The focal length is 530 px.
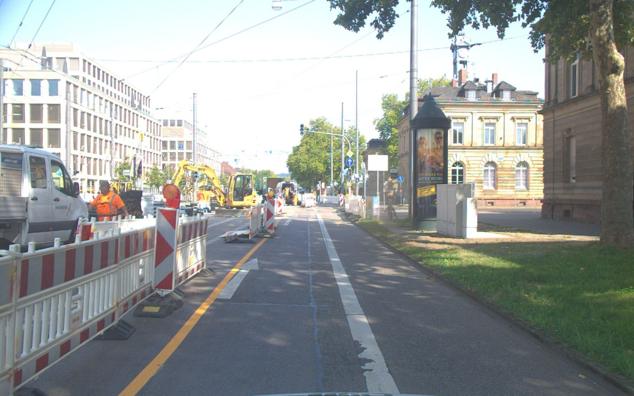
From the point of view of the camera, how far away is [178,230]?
698 cm

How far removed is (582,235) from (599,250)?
5.26 meters

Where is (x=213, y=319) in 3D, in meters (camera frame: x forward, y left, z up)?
(6.86, 1.40, -1.53)

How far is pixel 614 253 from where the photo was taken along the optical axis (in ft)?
36.9

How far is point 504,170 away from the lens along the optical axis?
5536cm

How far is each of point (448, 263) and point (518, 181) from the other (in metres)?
48.3

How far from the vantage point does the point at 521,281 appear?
8.06 m

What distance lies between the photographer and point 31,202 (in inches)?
434

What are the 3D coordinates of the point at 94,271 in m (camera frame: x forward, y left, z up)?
(4.99, 2.13, -0.68)

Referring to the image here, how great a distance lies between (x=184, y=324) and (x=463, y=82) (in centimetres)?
5751

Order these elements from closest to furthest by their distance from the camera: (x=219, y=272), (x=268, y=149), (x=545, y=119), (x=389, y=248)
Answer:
(x=219, y=272) → (x=389, y=248) → (x=545, y=119) → (x=268, y=149)

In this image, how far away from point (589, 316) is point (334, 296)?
139 inches

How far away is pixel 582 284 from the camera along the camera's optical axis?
327 inches

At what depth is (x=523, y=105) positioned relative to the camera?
182 ft

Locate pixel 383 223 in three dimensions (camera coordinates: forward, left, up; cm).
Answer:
(2477, -286, -128)

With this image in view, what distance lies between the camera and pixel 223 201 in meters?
33.2

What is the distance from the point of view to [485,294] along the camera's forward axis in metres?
8.13

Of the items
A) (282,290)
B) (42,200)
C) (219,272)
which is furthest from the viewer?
(42,200)

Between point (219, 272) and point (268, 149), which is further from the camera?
point (268, 149)

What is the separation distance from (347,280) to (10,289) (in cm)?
685

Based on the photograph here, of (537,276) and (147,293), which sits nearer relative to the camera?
(147,293)

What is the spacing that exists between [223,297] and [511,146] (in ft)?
170

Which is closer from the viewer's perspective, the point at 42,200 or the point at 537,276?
the point at 537,276
